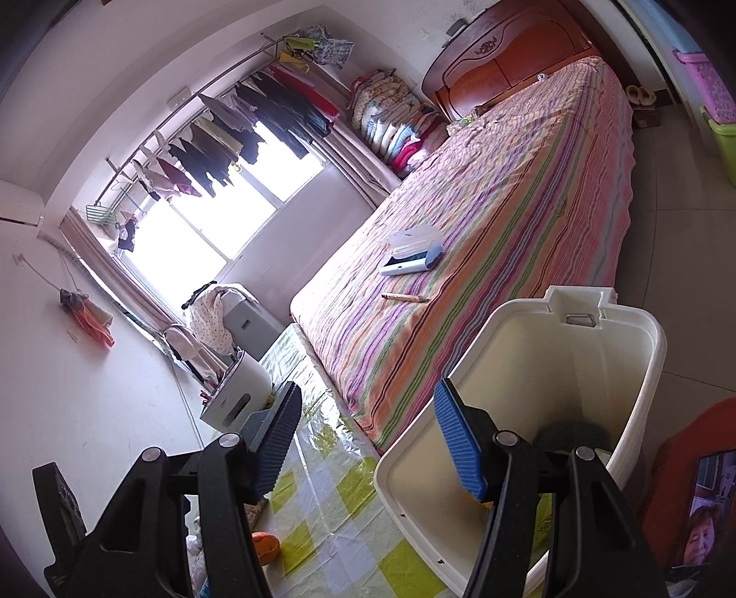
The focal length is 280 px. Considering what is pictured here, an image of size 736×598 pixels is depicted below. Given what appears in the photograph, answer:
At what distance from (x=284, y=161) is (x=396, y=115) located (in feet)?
4.223

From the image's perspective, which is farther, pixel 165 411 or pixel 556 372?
pixel 165 411

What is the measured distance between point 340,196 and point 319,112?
0.967m

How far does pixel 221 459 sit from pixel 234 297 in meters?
2.279

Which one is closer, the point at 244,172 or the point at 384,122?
the point at 384,122

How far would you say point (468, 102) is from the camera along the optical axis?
1.657 metres

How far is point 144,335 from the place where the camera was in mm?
1408

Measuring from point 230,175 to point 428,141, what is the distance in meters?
1.837

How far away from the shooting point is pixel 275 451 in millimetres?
84

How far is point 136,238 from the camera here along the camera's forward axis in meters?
1.580

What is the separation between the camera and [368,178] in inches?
105.86

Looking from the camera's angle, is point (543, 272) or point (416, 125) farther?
point (416, 125)

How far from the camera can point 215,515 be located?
0.148 ft

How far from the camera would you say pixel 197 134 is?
1.741m

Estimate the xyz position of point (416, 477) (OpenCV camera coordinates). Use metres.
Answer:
(0.044, 0.147, 0.221)

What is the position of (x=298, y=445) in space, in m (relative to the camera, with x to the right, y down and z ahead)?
(-0.105, 0.198, 0.383)

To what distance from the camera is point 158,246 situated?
2.254 metres

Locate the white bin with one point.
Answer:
(635, 368)
